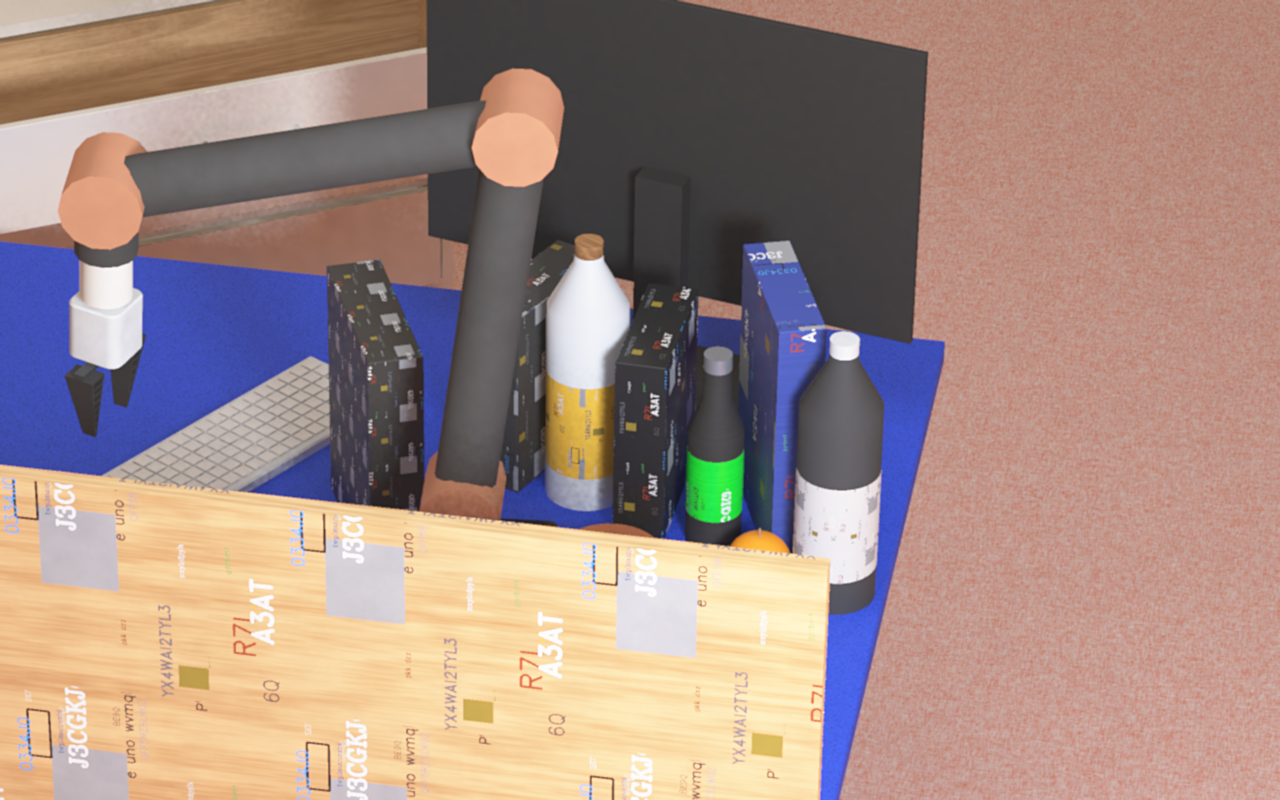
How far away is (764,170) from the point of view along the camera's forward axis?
5.33m

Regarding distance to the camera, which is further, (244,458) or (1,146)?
(1,146)

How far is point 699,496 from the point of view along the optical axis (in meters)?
5.21

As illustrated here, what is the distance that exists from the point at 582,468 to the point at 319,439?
0.31 m

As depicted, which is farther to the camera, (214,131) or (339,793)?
(214,131)

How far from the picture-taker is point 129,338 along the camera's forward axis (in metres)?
4.88

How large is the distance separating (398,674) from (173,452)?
838mm

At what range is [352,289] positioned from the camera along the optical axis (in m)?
5.16

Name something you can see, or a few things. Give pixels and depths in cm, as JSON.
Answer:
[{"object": "monitor", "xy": [706, 146], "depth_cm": 534.4}]

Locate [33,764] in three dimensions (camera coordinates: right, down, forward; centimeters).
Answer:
(-58.3, 35.0, 473.7)

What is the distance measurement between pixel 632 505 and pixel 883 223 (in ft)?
1.34

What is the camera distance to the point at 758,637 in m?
4.51

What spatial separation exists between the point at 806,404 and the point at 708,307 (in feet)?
6.56

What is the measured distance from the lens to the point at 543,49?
5.36 m

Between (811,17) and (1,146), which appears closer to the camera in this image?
(1,146)

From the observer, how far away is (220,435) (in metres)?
5.40

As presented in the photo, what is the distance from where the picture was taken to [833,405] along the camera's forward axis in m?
5.03

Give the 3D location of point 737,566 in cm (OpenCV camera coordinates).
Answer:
(8.9, 15.1, 447.3)
